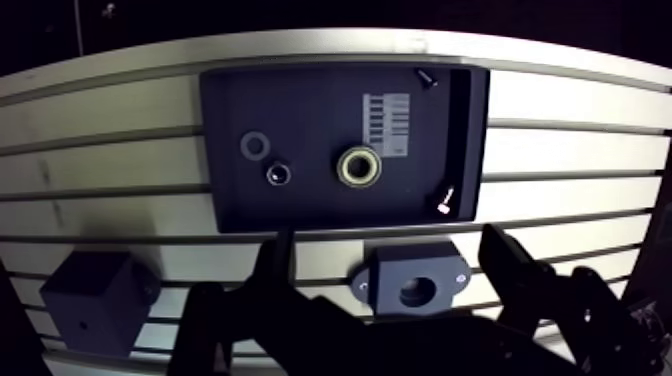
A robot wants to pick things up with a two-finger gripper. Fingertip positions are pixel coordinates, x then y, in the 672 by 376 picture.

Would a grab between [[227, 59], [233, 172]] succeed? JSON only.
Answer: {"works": false, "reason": "off_balance"}

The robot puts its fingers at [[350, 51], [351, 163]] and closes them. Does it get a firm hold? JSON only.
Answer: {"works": true}

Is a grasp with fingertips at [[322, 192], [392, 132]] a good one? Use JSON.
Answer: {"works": true}

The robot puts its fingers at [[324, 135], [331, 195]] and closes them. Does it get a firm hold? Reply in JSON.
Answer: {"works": false, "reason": "slips"}

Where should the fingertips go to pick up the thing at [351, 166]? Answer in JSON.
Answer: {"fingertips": [[324, 174], [391, 154]]}

